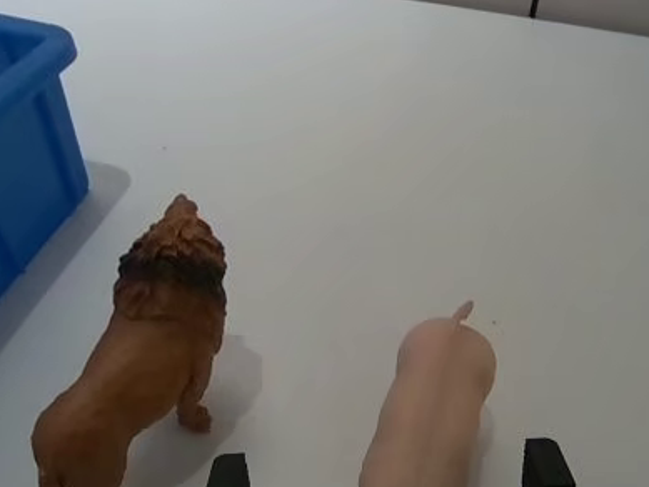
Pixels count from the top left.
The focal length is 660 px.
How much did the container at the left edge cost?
I can't tell from the photo.

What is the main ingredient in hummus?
Chickpeas.

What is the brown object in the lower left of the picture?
It is a toy lion with a dark mane, seen from behind.

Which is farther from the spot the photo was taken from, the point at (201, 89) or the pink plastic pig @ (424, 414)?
the point at (201, 89)

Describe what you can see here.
A brown toy lion and a pink toy pig stand on a white table, with part of a blue plastic bin at the left and two black gripper tips at the bottom.

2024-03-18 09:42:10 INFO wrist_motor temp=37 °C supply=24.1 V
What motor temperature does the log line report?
The log line reports a motor temperature of 37 °C.

